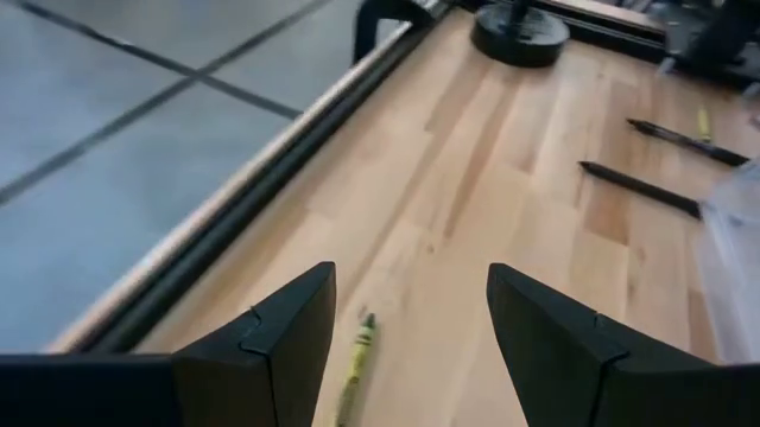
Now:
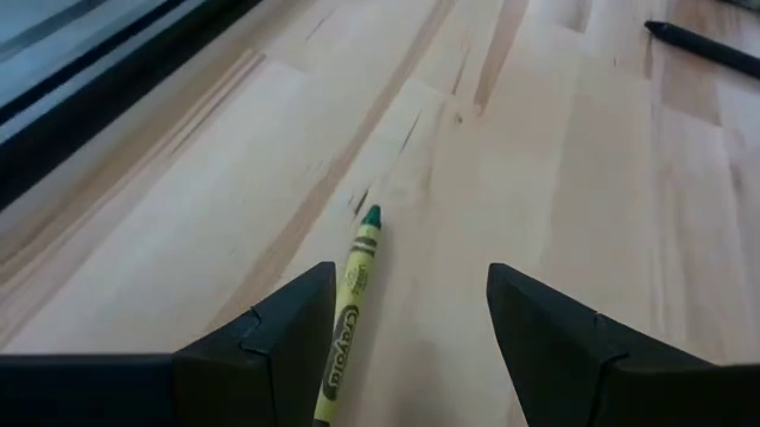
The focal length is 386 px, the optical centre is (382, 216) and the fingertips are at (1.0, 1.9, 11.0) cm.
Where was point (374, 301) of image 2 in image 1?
[369, 377]
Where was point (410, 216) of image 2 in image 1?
[394, 320]
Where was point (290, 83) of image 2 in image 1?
[322, 229]
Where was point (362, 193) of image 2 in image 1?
[363, 305]
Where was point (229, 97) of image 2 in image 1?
[286, 241]
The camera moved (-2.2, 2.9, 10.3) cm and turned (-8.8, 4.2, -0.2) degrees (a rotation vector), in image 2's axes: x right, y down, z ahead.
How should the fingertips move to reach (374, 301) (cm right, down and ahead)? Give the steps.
In image 1: (369, 377)
Lens distortion: small, but the shift is too small to rely on once the turn is undone
Estimated depth: about 13.4 cm
Right of the camera = (x - centre x) * depth / focal length = (374 - 382) * 13.4 / 386 = -0.3 cm
Down from the camera = (y - centre y) * depth / focal length = (301 - 216) * 13.4 / 386 = 3.0 cm
From the fingertips = (right, down, depth) - fingertips = (-0.3, 3.0, 13.4) - (1.0, 1.9, 11.0) = (-1.3, 1.1, 2.4) cm
Is that point where the fingertips would close? no
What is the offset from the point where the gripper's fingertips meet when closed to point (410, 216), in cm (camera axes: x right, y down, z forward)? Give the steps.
In image 1: (394, 320)
Lens distortion: small
Without the rotation = (394, 320) rotated by (8.8, -4.2, 0.2) degrees = (365, 258)
Shift in x = 365 - 410 = -45 px
Pixels from centre = 365 - 382 = -17 px
Depth = (focal length * move right - pixels from centre * move ahead) / shift = (386 * (-2.2) - (-17) * 10.3) / (-45) = (-849.2 - (-175.1)) / (-45) = -674.1 / (-45) = 15.0 cm
Right of the camera = (x - centre x) * depth / focal length = (410 - 382) * 15.0 / 386 = 1.1 cm
Down from the camera = (y - centre y) * depth / focal length = (216 - 216) * 15.0 / 386 = 0.0 cm
From the fingertips = (right, down, depth) - fingertips = (1.1, 0.0, 15.0) - (1.0, 1.9, 11.0) = (0.1, -1.9, 4.0) cm
Is that point where the fingertips would close? no
